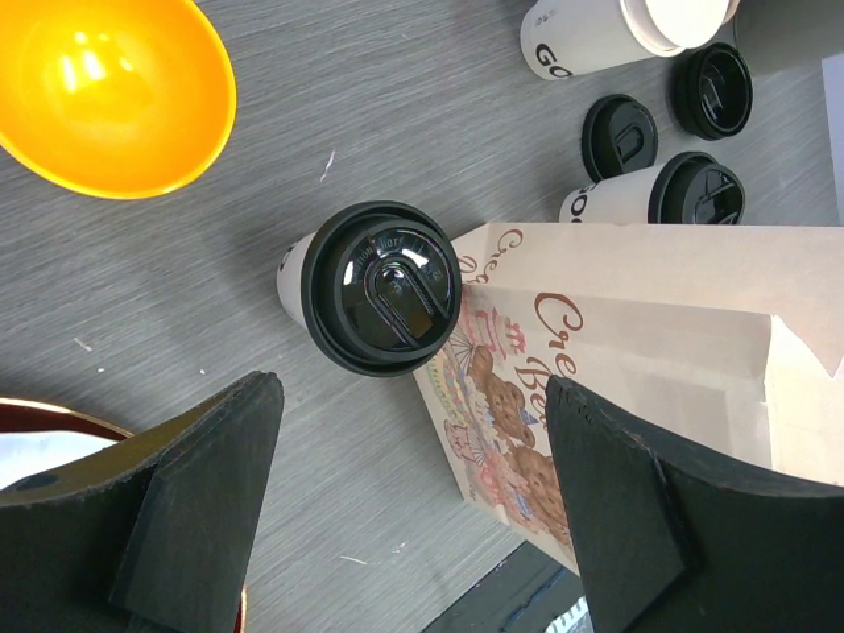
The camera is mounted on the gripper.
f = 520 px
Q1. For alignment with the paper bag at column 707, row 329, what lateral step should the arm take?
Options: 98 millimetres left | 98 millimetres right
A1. 98 millimetres right

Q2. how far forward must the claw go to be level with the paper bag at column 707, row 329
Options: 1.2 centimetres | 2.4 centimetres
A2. 2.4 centimetres

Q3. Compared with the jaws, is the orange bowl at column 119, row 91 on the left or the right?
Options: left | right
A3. left

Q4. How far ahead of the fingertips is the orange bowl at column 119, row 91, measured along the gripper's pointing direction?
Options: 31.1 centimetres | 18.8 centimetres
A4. 18.8 centimetres

